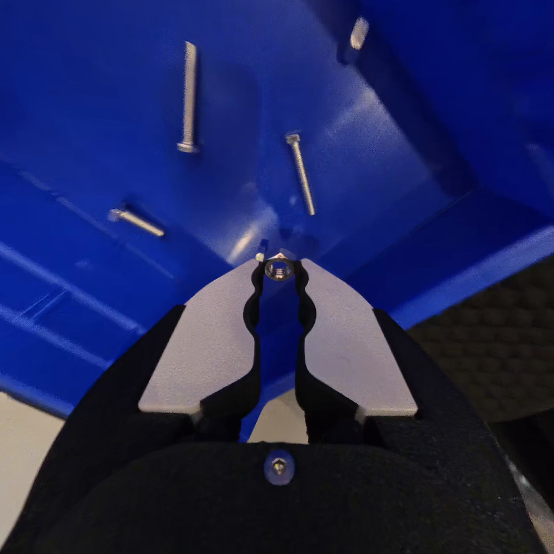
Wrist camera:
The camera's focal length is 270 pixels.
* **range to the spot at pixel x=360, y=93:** 5.0 in
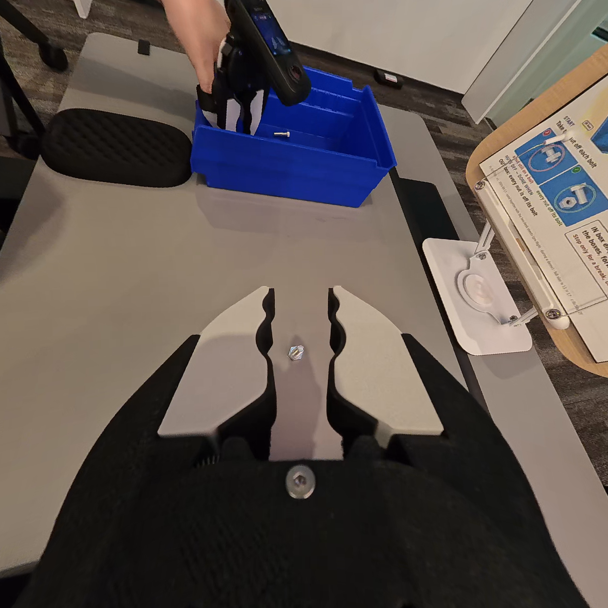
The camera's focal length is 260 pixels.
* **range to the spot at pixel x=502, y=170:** 13.5 in
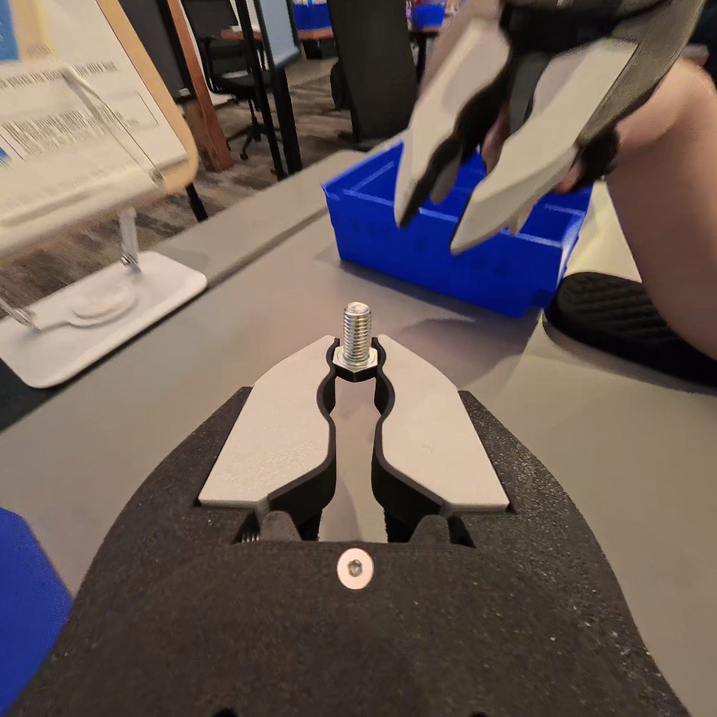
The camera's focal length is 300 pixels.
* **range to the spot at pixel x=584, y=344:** 13.0 in
